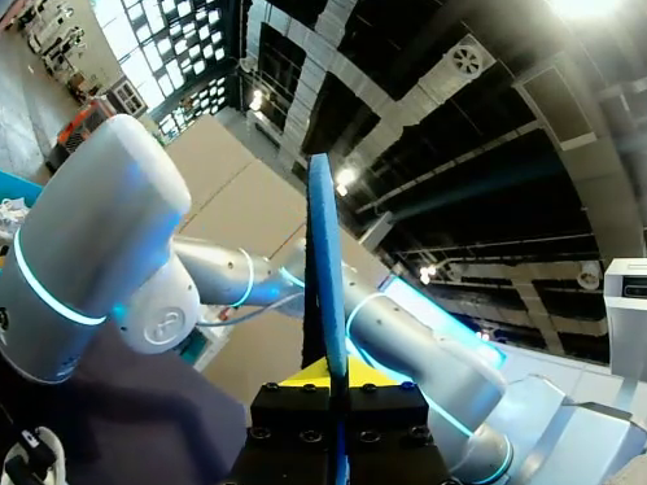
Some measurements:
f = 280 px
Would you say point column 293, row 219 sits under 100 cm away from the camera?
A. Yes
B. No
B
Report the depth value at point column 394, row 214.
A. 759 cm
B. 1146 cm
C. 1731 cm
A
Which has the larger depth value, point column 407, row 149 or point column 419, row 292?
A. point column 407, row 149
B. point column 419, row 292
A
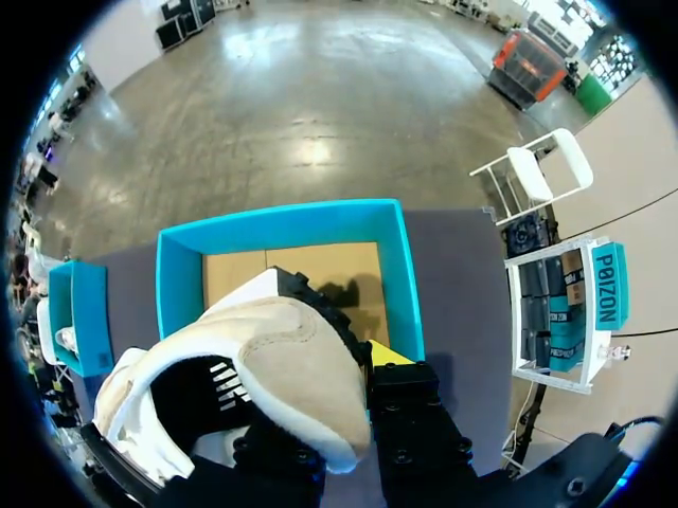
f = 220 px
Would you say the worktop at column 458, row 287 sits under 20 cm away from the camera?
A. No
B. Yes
A
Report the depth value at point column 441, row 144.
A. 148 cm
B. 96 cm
A
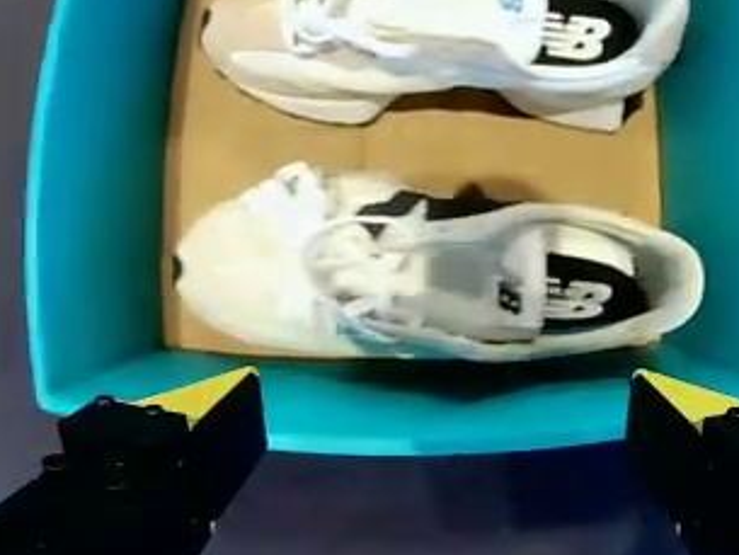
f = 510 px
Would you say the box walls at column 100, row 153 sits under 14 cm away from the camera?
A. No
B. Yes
A
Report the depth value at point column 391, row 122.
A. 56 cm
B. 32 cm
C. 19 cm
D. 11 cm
B
